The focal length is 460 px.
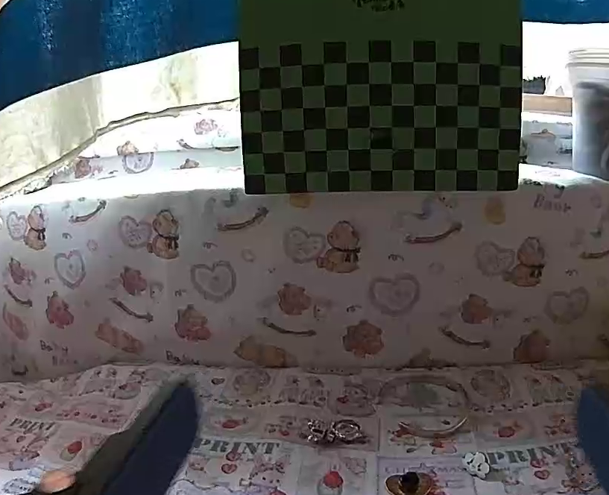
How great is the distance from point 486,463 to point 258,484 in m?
0.125

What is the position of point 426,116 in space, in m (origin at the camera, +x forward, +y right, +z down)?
(0.255, 0.070, -0.078)

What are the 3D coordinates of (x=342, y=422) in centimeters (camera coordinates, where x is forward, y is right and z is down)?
(27.4, 2.2, 11.0)

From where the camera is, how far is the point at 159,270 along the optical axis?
0.339 meters

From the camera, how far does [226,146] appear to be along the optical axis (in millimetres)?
414

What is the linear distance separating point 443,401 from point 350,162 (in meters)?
0.168

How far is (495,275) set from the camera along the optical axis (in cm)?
30.0

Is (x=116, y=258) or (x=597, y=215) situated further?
(x=116, y=258)

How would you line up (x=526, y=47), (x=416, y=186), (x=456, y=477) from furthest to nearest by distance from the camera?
(x=526, y=47), (x=416, y=186), (x=456, y=477)

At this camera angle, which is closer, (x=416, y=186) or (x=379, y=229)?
(x=416, y=186)

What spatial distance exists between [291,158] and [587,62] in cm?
22.9

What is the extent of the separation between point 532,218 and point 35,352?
1.455 feet

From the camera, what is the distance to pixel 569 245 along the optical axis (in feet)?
0.937

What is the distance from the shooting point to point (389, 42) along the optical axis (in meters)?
0.243

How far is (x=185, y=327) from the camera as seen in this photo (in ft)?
1.143

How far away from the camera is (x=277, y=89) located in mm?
263

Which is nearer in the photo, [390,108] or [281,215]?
[390,108]

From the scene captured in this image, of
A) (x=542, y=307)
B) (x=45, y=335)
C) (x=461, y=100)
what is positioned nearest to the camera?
(x=461, y=100)

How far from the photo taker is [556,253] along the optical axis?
0.289 meters

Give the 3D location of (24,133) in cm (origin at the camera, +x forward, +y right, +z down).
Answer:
(21.8, -16.0, -6.3)

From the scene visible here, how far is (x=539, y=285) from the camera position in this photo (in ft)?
0.972

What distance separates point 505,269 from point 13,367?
1.581 feet

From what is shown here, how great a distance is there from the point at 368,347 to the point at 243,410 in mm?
104
